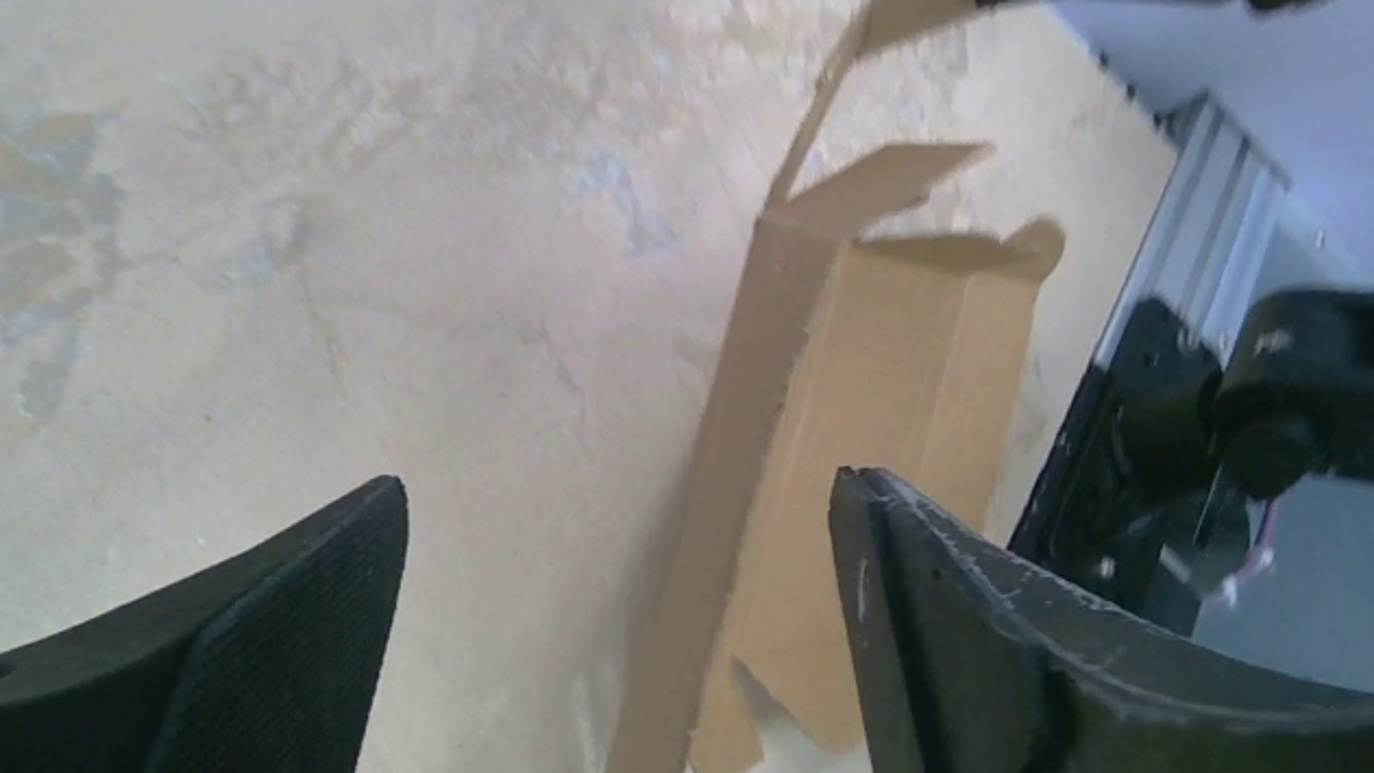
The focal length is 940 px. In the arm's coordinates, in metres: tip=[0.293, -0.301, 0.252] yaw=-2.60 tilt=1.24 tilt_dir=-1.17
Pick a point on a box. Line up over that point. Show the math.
Box: at (882, 323)
Where the gripper would land: (400, 604)
Offset right in the picture ≈ 0.177 m
Offset up in the picture ≈ 0.118 m
Picture right, in the arm's axes = (cos(yaw), sin(yaw)) = (cos(-2.60), sin(-2.60)) = (-0.857, -0.516)
Picture up, in the arm's axes = (-sin(yaw), cos(yaw)) = (0.516, -0.857)
Move = offset right × picture right + offset up × picture up = 0.177 × (-0.857, -0.516) + 0.118 × (0.516, -0.857) = (-0.091, -0.192) m
New position = tip + move = (0.293, -0.301) + (-0.091, -0.192) = (0.202, -0.493) m
Distance to move = √((-0.091)² + (-0.192)²) = 0.212 m
Lined up before the move (within 0.02 m)? 0.212 ≥ 0.02, so no
